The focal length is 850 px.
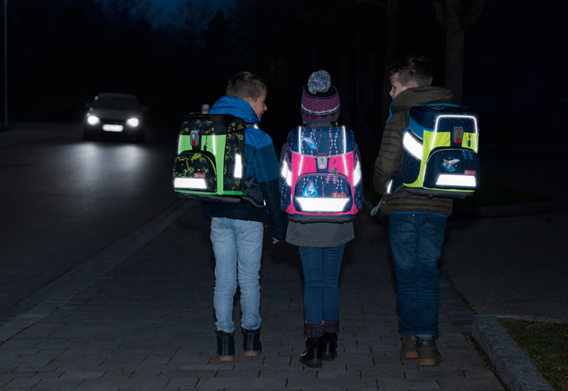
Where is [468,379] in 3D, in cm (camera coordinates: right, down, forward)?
(102, 102, 470)

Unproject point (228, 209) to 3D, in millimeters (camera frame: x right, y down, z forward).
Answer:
(-326, 80, 4972)

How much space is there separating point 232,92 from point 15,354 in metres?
2.09

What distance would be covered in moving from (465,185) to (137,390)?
2107mm

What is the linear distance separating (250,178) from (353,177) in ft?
1.99

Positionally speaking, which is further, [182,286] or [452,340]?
[182,286]

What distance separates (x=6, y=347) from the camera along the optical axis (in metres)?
5.40

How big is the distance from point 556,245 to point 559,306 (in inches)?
134

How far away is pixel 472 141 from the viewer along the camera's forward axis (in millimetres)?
4828

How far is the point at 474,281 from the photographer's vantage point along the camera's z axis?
25.3 feet

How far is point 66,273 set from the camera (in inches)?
319

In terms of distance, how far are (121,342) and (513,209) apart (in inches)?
331

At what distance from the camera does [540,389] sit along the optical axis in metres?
4.17

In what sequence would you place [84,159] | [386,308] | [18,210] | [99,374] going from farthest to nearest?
[84,159]
[18,210]
[386,308]
[99,374]

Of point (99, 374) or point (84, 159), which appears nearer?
point (99, 374)

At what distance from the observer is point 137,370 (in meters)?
4.89

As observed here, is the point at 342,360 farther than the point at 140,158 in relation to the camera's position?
No

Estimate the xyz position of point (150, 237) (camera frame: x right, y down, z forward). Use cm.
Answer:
(-163, 52, 1046)

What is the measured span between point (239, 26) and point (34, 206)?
3858cm

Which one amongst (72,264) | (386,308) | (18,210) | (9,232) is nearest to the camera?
(386,308)

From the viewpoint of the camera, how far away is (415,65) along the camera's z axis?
16.2 ft

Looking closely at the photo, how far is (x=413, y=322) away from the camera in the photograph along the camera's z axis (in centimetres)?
507

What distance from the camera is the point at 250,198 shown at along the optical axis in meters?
4.93
